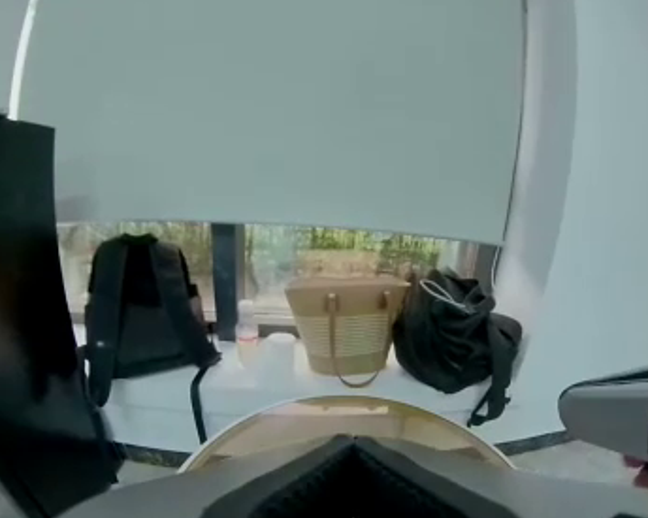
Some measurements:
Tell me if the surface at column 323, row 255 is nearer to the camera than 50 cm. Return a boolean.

False

